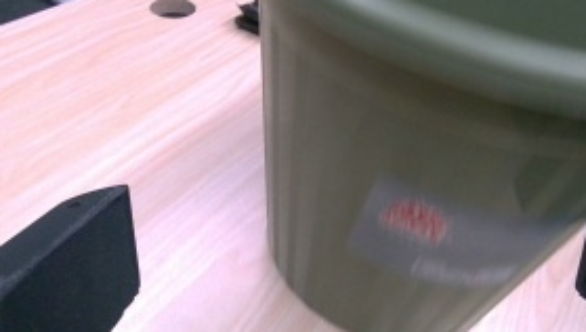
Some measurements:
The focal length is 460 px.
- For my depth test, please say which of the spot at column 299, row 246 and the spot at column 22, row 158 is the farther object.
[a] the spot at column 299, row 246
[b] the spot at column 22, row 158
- [b]
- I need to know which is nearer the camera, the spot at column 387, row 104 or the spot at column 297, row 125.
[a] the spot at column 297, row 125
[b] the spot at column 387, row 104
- [b]
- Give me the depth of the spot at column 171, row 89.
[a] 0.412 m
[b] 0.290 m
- [a]
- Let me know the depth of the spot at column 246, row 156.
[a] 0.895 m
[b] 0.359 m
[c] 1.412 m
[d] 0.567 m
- [b]
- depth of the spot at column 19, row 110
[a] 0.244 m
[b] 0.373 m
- [b]
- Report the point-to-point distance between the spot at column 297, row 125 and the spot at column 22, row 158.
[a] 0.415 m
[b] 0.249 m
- [b]
